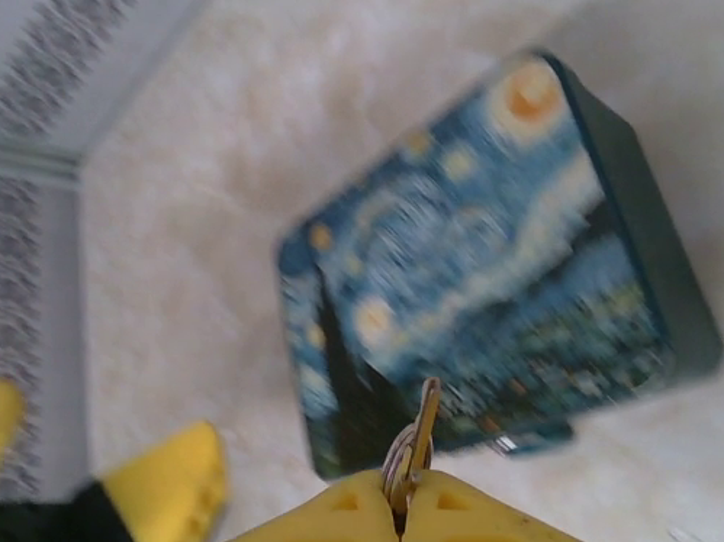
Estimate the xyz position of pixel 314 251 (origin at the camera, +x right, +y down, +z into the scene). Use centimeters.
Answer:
(-2.3, -0.9, 28.3)

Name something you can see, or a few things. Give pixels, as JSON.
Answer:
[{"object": "padlock", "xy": [505, 444]}, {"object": "key", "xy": [421, 422]}]

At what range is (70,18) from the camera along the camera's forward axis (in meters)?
0.61

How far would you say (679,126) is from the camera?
23.5 centimetres

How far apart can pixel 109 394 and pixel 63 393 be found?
4.46 inches

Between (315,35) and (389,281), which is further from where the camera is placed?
(315,35)

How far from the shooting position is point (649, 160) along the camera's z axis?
243mm

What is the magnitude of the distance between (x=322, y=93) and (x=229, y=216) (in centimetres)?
13.9

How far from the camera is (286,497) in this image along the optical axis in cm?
39.7

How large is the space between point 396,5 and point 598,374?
0.29m

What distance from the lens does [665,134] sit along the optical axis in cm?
23.9

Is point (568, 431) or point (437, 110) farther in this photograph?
point (437, 110)

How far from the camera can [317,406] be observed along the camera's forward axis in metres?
0.27

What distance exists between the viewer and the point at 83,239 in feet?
2.44

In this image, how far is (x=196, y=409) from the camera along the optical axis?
0.50 m

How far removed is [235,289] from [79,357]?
37.5cm

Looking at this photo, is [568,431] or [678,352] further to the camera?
[568,431]

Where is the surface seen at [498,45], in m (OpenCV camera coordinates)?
(0.074, -0.123, 0.309)
